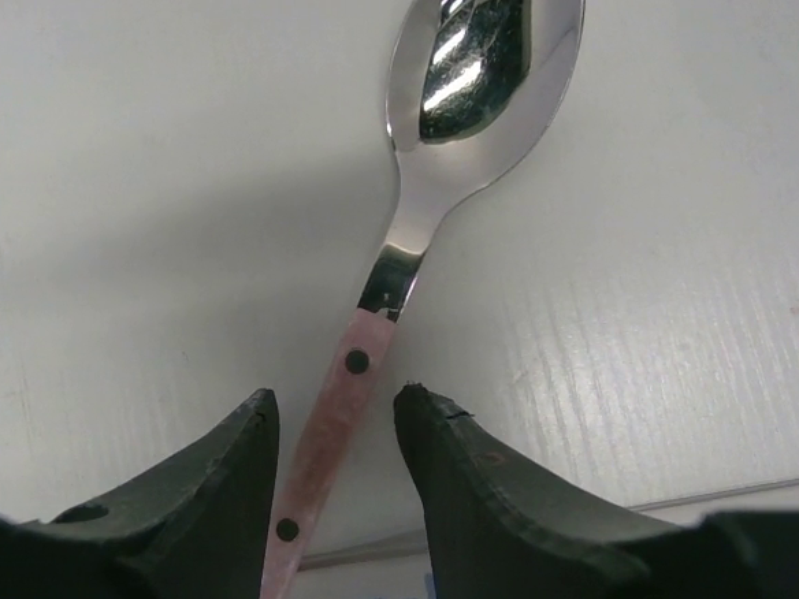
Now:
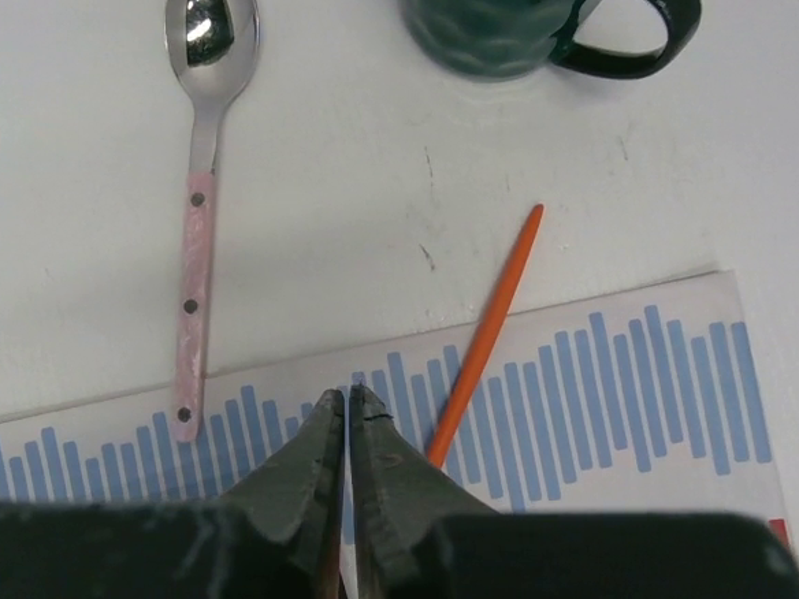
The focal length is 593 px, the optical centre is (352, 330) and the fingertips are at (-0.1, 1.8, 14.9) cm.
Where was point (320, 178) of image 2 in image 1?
[655, 188]
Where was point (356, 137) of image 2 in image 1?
[723, 109]
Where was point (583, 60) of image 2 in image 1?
out of view
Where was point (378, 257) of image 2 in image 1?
[768, 331]
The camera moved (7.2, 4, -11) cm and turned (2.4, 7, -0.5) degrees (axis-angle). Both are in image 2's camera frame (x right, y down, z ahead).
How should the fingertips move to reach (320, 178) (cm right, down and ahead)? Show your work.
In image 1: (655, 188)
Lens distortion: small
With the camera's turn undone = (655, 188) rotated by (-2.4, -7, 0.5) degrees = (567, 223)
Shift in x = 567 - 320 = 247 px
Pixels from centre = 567 - 352 = 215 px
Depth = (focal length × move right - pixels from centre × move ahead) / shift = (593 × 7.2 - 215 × (-11)) / 247 = (4269.6 - (-2365)) / 247 = 6634.6 / 247 = 26.9 cm
Right of the camera = (x - centre x) × depth / focal length = (320 - 352) × 26.9 / 593 = -1.5 cm
Down from the camera = (y - centre y) × depth / focal length = (178 - 330) × 26.9 / 593 = -6.9 cm
From the fingertips = (right, down, depth) - fingertips = (-1.5, -6.9, 26.9) - (-0.1, 1.8, 14.9) = (-1.4, -8.7, 12.0) cm
Between the fingers? no
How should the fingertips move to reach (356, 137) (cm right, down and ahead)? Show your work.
In image 1: (723, 109)
Lens distortion: small
With the camera's turn undone = (723, 109) rotated by (-2.4, -7, 0.5) degrees = (626, 153)
Shift in x = 626 - 356 = 270 px
Pixels from centre = 626 - 352 = 274 px
Depth = (focal length × move right - pixels from centre × move ahead) / shift = (593 × 7.2 - 274 × (-11)) / 270 = (4269.6 - (-3014)) / 270 = 7283.6 / 270 = 27.0 cm
Right of the camera = (x - centre x) × depth / focal length = (356 - 352) × 27.0 / 593 = 0.2 cm
Down from the camera = (y - centre y) × depth / focal length = (137 - 330) × 27.0 / 593 = -8.8 cm
From the fingertips = (right, down, depth) - fingertips = (0.2, -8.8, 27.0) - (-0.1, 1.8, 14.9) = (0.3, -10.6, 12.1) cm
Between the fingers? no
